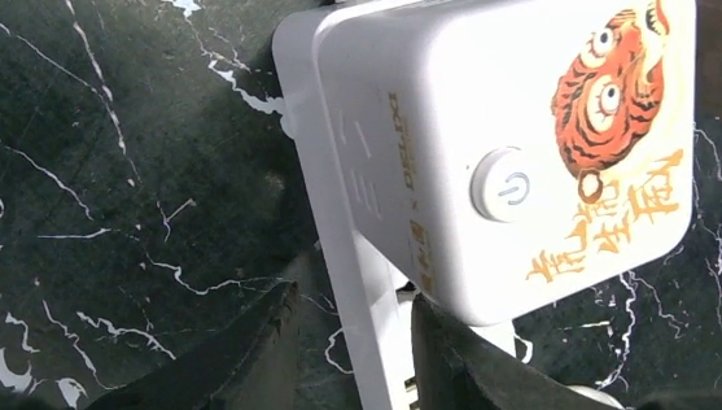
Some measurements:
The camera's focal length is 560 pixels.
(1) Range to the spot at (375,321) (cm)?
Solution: Close to 16.2 centimeters.
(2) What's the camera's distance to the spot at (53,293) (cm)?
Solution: The camera is 15.2 centimeters from the spot at (53,293).
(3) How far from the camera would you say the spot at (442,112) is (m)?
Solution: 0.087 meters or so.
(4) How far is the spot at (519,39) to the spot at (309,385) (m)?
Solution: 0.146 meters
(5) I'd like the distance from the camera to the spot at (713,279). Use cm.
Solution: Maybe 28.2 centimeters.
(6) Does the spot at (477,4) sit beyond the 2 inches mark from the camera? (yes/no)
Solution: Yes.
